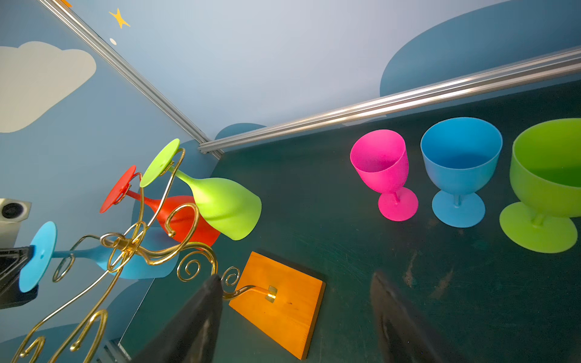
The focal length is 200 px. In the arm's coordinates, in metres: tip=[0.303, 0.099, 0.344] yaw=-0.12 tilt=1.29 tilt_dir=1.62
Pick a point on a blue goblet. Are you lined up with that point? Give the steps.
Blue goblet: pixel (461, 145)
Where the gripper would land if lowered vertically: (402, 347)
Gap right in the picture ≈ 0.173 m
Gap up in the picture ≈ 0.201 m
Picture right, in the arm's axes = (cos(yaw), sin(yaw)) = (cos(-0.12), sin(-0.12)) = (0.993, -0.120)
Picture up, in the arm's axes = (-sin(yaw), cos(yaw)) = (0.120, 0.993)
Move = gap right * picture right + gap up * picture up = 0.173 * (0.993, -0.120) + 0.201 * (0.120, 0.993) = (0.196, 0.179) m
Goal = tip + move = (0.303, 0.099) + (0.196, 0.179) = (0.499, 0.278) m
Length of the move = sqrt(0.196^2 + 0.179^2) = 0.265 m
Lined up (within 0.02 m)? 0.265 >= 0.02, so no
